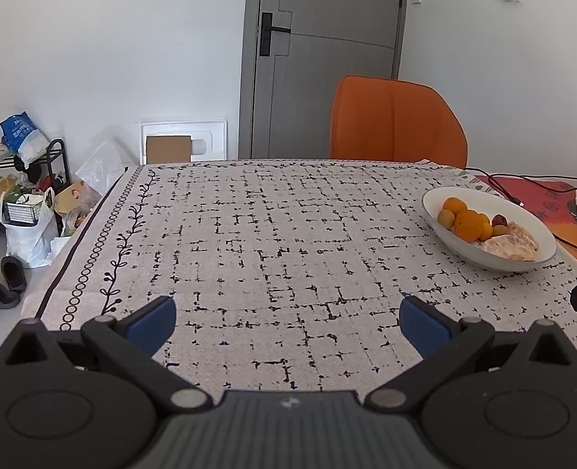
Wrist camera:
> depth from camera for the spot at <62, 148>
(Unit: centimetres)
153.3
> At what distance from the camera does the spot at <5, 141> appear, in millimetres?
1284
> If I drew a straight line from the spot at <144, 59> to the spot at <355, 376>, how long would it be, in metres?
1.758
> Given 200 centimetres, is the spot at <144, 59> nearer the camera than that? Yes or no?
yes
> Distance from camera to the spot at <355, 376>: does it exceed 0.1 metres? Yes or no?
yes
